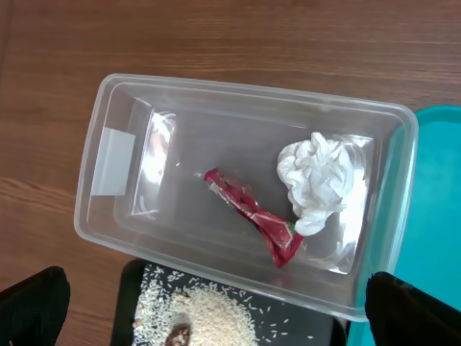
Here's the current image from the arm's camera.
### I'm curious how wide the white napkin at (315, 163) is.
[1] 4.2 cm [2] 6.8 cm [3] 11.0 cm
[2]

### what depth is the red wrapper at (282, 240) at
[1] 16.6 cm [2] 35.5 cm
[2]

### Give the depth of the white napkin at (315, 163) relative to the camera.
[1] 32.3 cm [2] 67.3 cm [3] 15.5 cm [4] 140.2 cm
[1]

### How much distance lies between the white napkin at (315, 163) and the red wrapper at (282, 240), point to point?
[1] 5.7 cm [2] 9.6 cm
[2]

